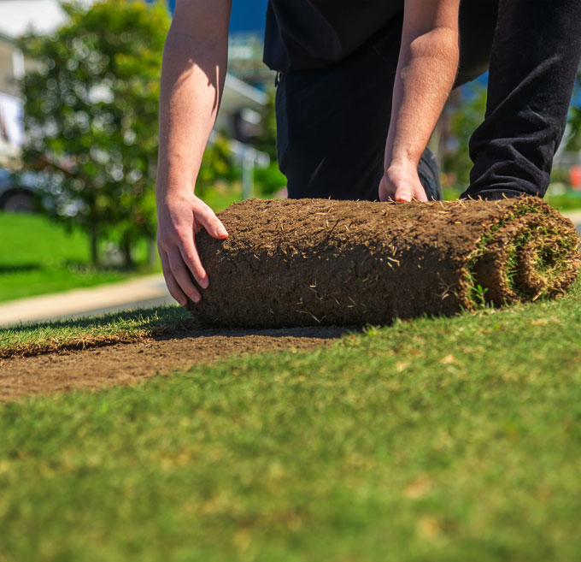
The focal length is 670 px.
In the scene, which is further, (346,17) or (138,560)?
(346,17)

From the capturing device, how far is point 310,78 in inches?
145

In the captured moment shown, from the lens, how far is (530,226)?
7.73ft

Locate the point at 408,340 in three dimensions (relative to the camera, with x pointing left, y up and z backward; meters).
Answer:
(-0.34, -0.17, -1.93)

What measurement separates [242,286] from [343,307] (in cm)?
45

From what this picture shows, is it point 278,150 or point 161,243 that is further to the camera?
point 278,150

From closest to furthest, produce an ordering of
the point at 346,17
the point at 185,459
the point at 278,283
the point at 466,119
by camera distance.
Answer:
the point at 185,459, the point at 278,283, the point at 346,17, the point at 466,119

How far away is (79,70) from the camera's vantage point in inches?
455

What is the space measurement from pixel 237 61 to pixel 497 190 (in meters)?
45.5

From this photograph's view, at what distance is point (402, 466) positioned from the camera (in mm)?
1171

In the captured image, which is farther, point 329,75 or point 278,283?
point 329,75

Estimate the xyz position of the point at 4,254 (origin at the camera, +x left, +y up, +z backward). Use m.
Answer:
(5.75, 0.53, -13.57)

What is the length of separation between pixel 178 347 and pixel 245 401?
891 mm

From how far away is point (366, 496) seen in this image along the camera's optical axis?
1.07 metres

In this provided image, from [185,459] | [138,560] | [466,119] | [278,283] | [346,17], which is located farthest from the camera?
[466,119]

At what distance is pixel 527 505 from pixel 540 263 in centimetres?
156

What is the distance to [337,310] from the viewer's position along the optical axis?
2.47 metres

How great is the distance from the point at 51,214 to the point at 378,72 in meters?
9.48

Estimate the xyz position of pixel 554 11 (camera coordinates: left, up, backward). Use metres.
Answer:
(-1.03, 1.05, -2.64)

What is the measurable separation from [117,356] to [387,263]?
0.99m

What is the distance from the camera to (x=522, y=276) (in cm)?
237

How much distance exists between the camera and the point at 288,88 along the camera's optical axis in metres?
3.74

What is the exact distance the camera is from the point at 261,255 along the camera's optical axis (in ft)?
8.55
